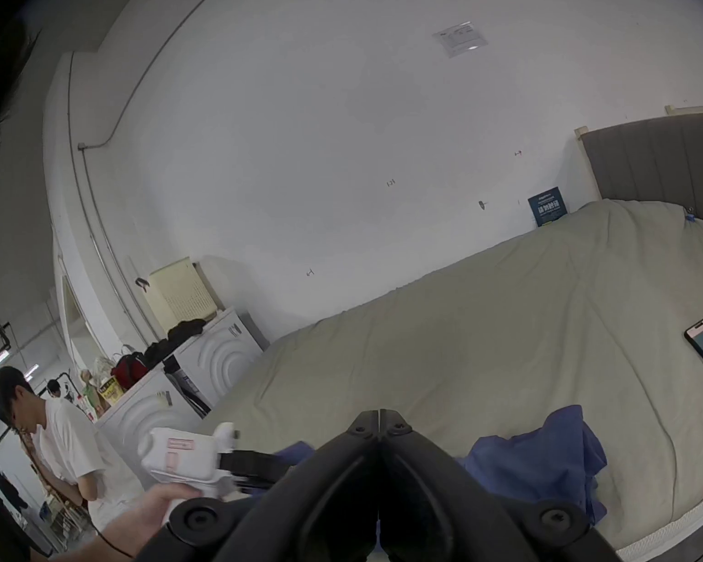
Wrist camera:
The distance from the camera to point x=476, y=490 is 5 centimeters.
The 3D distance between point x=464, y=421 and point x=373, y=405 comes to 23 centimeters.
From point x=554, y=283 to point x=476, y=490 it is 68 centimeters.
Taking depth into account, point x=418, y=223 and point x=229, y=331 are 130 centimeters apart.
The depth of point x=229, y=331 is 154 centimeters.
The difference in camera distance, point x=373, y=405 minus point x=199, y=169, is -98 centimeters.
